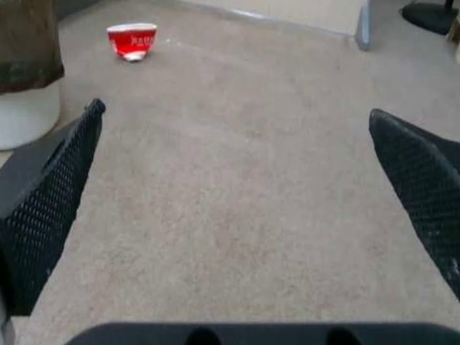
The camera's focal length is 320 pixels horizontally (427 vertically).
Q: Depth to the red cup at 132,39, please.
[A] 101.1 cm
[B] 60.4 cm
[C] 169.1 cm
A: A
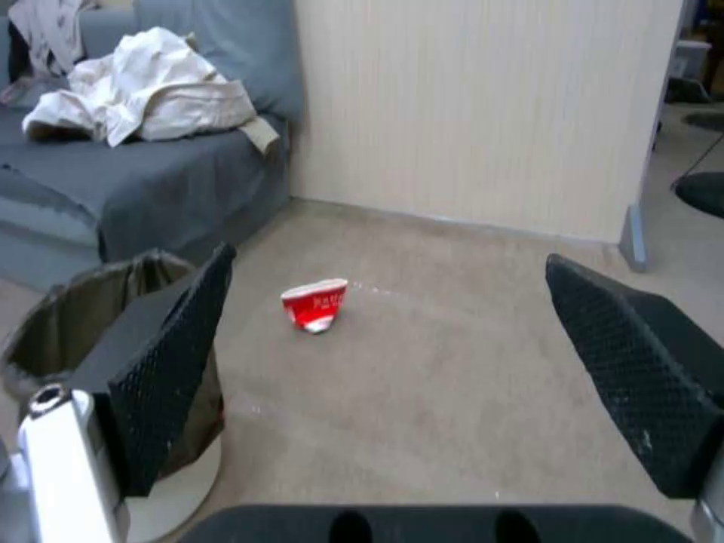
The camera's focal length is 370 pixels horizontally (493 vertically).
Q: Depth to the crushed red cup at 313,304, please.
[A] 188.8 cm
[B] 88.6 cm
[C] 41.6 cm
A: B
